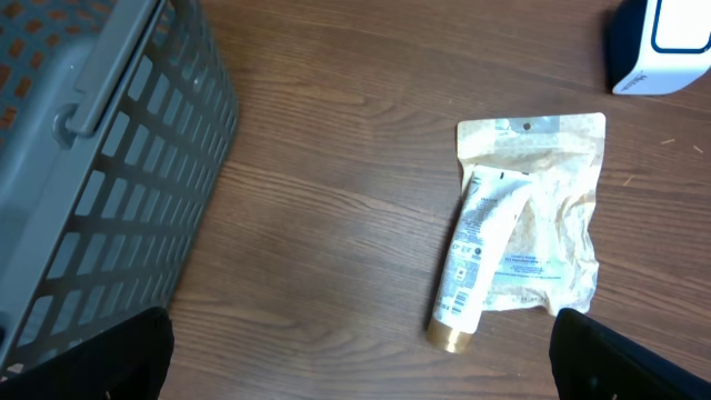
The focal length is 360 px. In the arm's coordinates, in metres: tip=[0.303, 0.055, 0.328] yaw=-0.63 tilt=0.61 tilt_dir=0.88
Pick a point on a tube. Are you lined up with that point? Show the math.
Tube: pixel (500, 187)
Going straight down, the gripper lands at: (342, 273)
Gap right in the picture ≈ 0.180 m
Gap up in the picture ≈ 0.101 m
Picture right, in the arm's axes = (cos(yaw), sin(yaw)) = (cos(-0.63), sin(-0.63)) = (0.808, -0.589)
Picture up, in the arm's axes = (-sin(yaw), cos(yaw)) = (0.589, 0.808)
Move = gap right × picture right + gap up × picture up = 0.180 × (0.808, -0.589) + 0.101 × (0.589, 0.808) = (0.205, -0.024) m
New position = tip + move = (0.303, 0.055) + (0.205, -0.024) = (0.508, 0.031) m
Distance to move = √(0.205² + (-0.024)²) = 0.206 m
Lined up (within 0.02 m)? 0.206 ≥ 0.02, so no
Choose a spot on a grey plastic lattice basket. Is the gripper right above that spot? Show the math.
Grey plastic lattice basket: pixel (119, 98)
Going straight down, the gripper lands at: (342, 273)
Gap right in the picture ≈ -0.123 m
Gap up in the picture ≈ 0.101 m
Picture right, in the arm's axes = (cos(yaw), sin(yaw)) = (cos(-0.63), sin(-0.63)) = (0.808, -0.589)
Picture up, in the arm's axes = (-sin(yaw), cos(yaw)) = (0.589, 0.808)
Move = gap right × picture right + gap up × picture up = -0.123 × (0.808, -0.589) + 0.101 × (0.589, 0.808) = (-0.040, 0.154) m
New position = tip + move = (0.303, 0.055) + (-0.040, 0.154) = (0.263, 0.209) m
Distance to move = √((-0.040)² + 0.154²) = 0.159 m
Lined up (within 0.02 m)? 0.159 ≥ 0.02, so no
